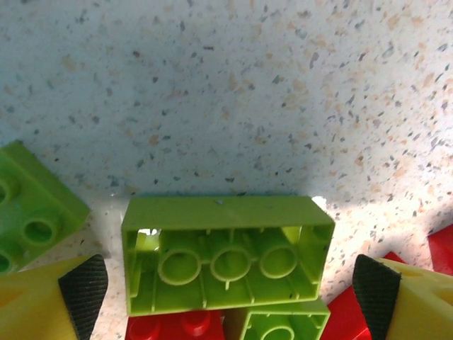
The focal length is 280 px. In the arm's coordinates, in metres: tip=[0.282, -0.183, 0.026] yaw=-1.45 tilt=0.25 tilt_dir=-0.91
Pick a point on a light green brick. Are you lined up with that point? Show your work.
Light green brick: pixel (226, 256)
Spot straight below the gripper: (230, 270)
Offset right in the image ~ -0.001 m
Offset up in the image ~ 0.007 m
Image right, in the arm's axes = (cos(yaw), sin(yaw)) = (cos(-1.45), sin(-1.45)) = (0.121, -0.993)
Image up, in the arm's axes = (-sin(yaw), cos(yaw)) = (0.993, 0.121)
Move = offset right * image right + offset up * image up = -0.001 * (0.121, -0.993) + 0.007 * (0.993, 0.121) = (0.007, 0.002) m
Goal = tip + move = (0.282, -0.183) + (0.007, 0.002) = (0.289, -0.181) m
Distance to move = sqrt(0.007**2 + 0.002**2) = 0.007 m
Lined up (within 0.02 m)? 0.007 < 0.02, so yes
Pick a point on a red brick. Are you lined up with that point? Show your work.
Red brick: pixel (173, 326)
Spot straight below the gripper: (230, 270)
Offset right in the image ~ -0.020 m
Offset up in the image ~ -0.013 m
Image right, in the arm's axes = (cos(yaw), sin(yaw)) = (cos(-1.45), sin(-1.45)) = (0.121, -0.993)
Image up, in the arm's axes = (-sin(yaw), cos(yaw)) = (0.993, 0.121)
Move = offset right * image right + offset up * image up = -0.020 * (0.121, -0.993) + (-0.013) * (0.993, 0.121) = (-0.015, 0.018) m
Goal = tip + move = (0.282, -0.183) + (-0.015, 0.018) = (0.267, -0.165) m
Distance to move = sqrt((-0.015)**2 + 0.018**2) = 0.023 m
Lined up (within 0.02 m)? 0.023 >= 0.02, so no
